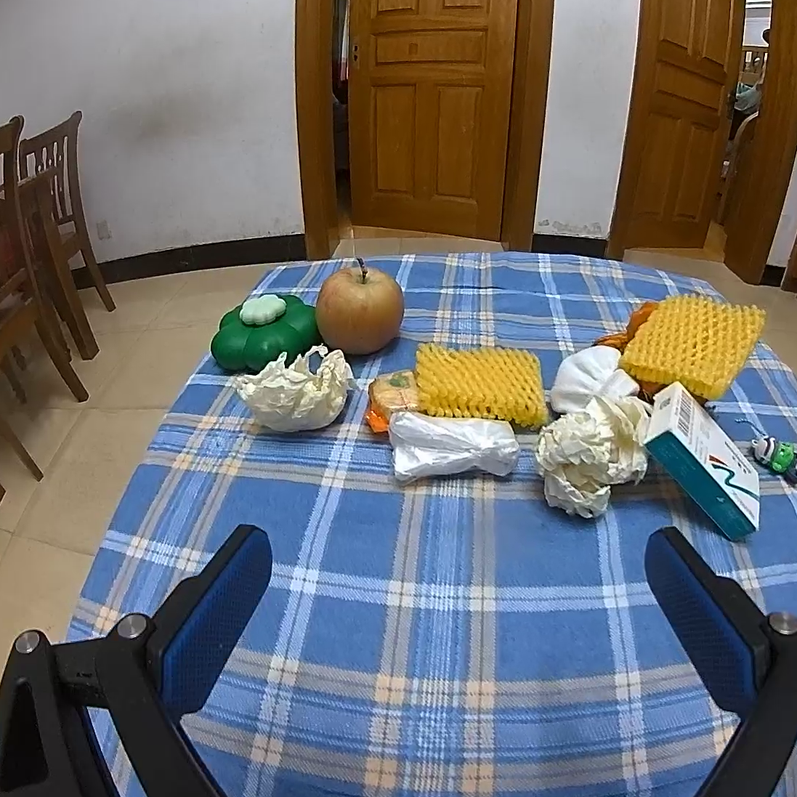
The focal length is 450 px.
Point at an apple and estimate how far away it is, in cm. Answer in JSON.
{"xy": [359, 309], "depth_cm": 30.4}
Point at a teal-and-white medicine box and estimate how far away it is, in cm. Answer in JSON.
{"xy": [704, 469], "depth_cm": 20.3}
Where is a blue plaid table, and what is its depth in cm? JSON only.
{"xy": [453, 575], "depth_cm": 20.2}
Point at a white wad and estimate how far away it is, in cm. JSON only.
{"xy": [588, 378], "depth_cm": 27.2}
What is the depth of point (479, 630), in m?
0.180
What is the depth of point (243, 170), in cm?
152.1
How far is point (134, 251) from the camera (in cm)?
167.0
